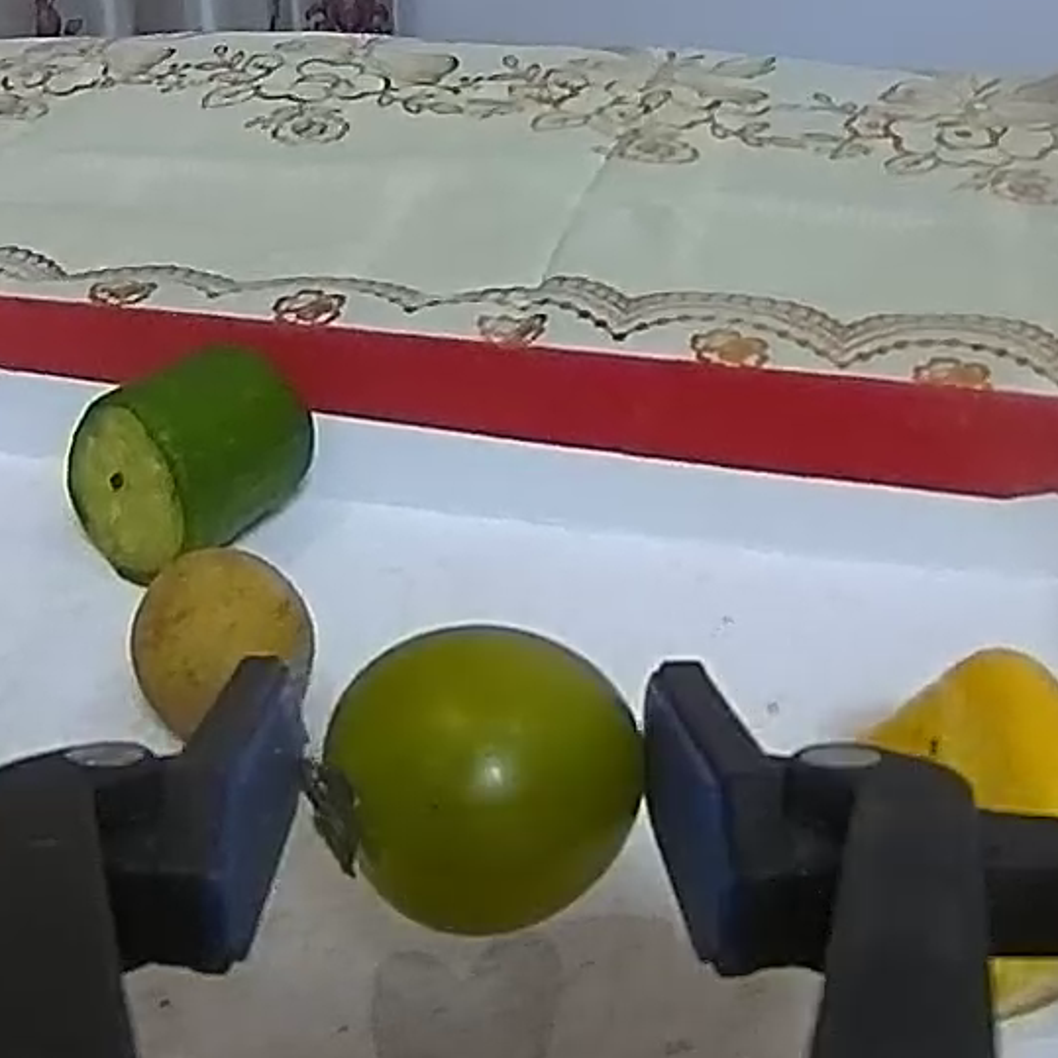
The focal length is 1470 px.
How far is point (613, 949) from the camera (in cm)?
18.2
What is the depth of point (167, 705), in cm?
21.1
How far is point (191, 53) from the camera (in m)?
0.59
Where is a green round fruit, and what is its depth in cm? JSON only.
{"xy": [489, 768], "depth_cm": 12.3}
